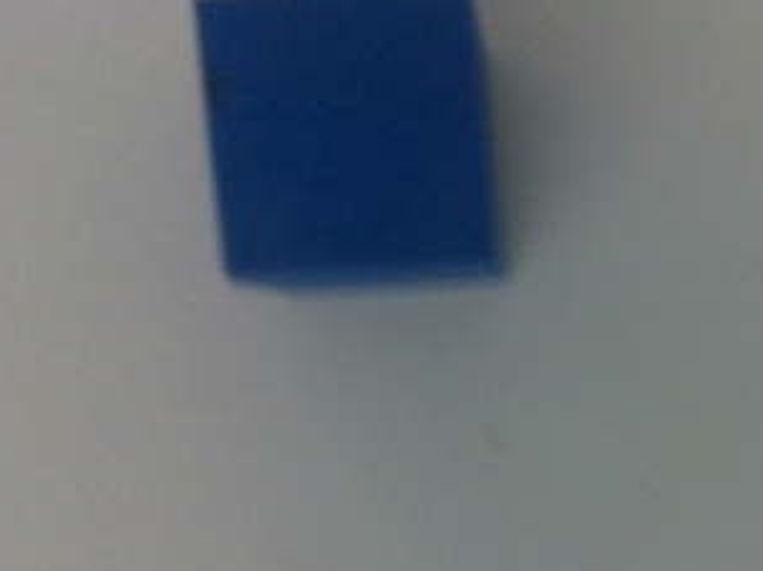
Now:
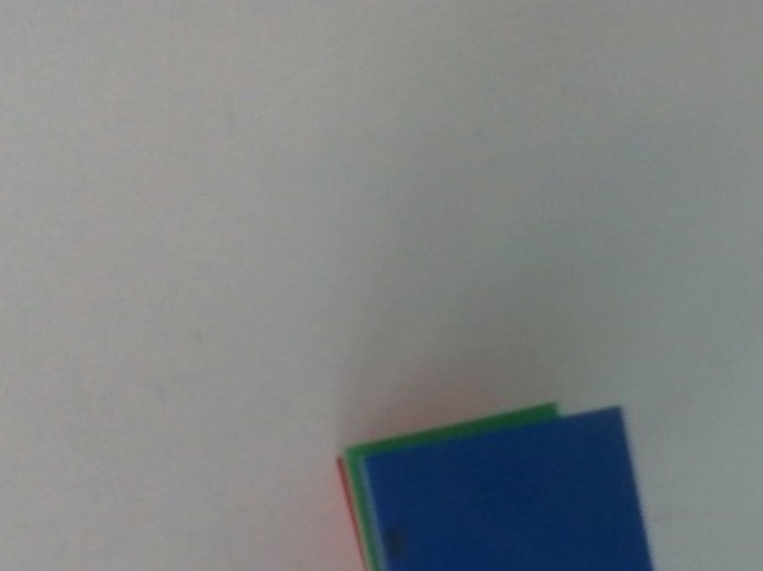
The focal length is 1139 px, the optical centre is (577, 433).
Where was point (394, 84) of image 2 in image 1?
out of view
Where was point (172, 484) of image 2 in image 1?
out of view
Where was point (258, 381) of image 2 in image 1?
out of view
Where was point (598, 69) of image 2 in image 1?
out of view
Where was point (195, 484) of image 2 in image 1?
out of view
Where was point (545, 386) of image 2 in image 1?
out of view
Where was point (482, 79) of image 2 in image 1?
out of view
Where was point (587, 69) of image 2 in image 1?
out of view
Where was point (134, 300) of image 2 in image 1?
out of view
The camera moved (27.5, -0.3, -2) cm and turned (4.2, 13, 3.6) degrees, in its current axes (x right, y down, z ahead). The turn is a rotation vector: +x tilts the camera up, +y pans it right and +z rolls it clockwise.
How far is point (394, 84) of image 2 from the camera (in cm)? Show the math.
In image 1: out of view, so can't triangulate
Depth ≈ 34.8 cm
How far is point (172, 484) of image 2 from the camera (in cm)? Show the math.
In image 1: out of view, so can't triangulate
Depth ≈ 32.6 cm
